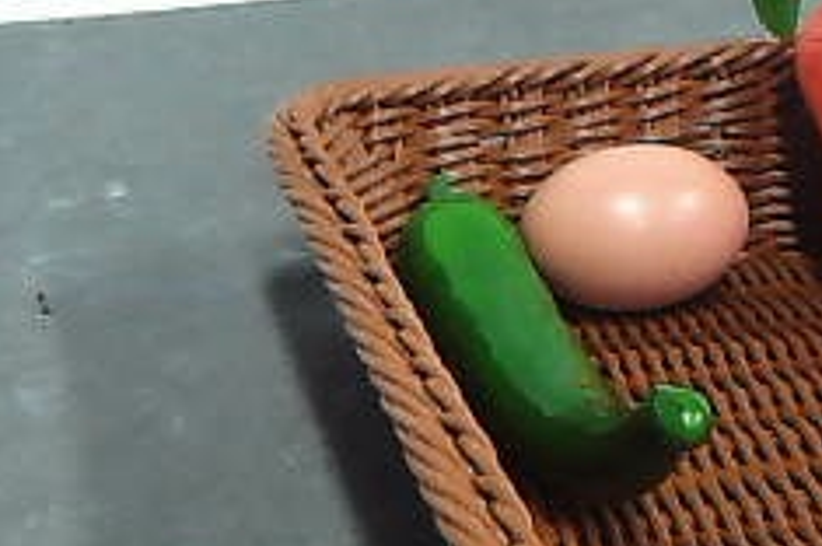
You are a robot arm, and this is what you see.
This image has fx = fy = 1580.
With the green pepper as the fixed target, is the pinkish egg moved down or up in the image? down
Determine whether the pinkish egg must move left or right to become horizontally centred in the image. left
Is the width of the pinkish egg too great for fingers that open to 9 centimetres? no
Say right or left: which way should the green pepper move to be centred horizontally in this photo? left
